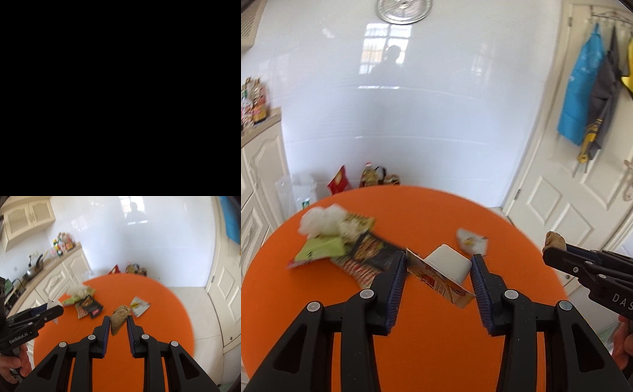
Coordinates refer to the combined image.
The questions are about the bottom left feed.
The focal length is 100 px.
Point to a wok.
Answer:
(33, 270)

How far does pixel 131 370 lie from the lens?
0.163 m

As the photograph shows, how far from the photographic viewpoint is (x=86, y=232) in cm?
99.0

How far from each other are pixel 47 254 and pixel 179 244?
5.928ft

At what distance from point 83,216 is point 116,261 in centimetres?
75.8

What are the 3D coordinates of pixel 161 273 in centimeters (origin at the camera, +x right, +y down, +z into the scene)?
(54.9, -27.2, 120.4)

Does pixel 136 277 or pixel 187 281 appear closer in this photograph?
pixel 136 277

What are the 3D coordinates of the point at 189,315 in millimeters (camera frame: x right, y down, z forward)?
(816, 249, 921)

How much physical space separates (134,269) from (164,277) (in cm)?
43.2

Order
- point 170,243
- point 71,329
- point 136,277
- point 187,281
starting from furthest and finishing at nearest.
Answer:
point 187,281 > point 170,243 > point 136,277 > point 71,329

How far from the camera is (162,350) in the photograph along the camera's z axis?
0.068 metres

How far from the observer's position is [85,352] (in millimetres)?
60

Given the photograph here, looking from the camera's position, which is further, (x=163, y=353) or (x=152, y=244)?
(x=152, y=244)

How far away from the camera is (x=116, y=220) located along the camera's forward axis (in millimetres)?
840

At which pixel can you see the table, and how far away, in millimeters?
[163, 303], 278 millimeters

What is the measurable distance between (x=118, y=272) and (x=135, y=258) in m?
0.286

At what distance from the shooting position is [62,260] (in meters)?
0.863

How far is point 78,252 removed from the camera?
3.599 ft

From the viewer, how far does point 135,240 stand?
98.2 cm
